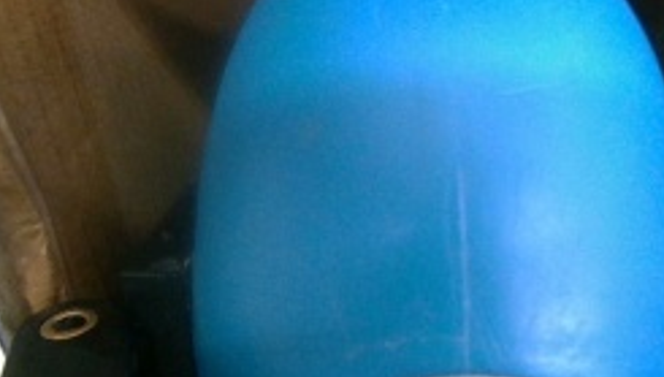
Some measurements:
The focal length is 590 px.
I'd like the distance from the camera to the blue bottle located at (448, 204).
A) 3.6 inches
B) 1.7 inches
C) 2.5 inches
C)
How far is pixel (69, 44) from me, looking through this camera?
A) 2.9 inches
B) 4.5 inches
A)
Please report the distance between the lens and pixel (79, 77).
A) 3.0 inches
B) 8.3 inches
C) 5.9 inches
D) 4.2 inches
A)
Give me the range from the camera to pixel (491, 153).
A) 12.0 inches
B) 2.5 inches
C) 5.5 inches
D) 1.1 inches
B)
